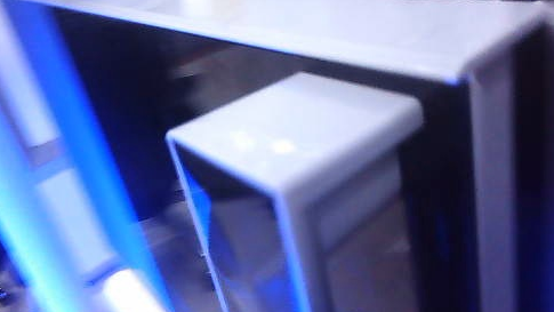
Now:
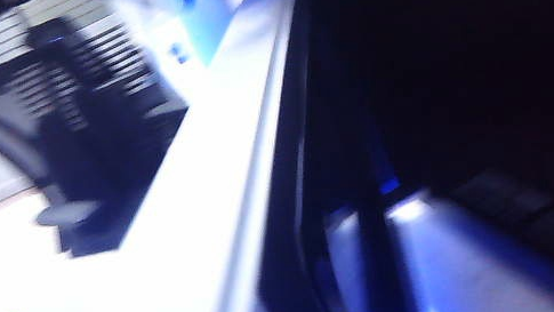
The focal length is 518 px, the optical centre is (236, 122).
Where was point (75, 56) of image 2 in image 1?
out of view
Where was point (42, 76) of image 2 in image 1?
out of view
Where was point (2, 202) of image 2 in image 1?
out of view
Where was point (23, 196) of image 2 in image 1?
out of view
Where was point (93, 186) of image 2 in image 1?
out of view
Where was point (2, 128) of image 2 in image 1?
out of view
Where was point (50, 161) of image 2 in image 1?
out of view
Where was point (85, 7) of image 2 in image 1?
out of view
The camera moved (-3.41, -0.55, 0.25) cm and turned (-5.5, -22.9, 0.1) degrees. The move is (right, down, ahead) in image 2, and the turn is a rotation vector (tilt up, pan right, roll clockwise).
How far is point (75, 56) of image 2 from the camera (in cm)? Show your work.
In image 1: out of view, so can't triangulate
Estimated depth: about 167.0 cm
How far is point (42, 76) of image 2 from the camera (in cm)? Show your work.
In image 1: out of view, so can't triangulate
Estimated depth: about 153.5 cm
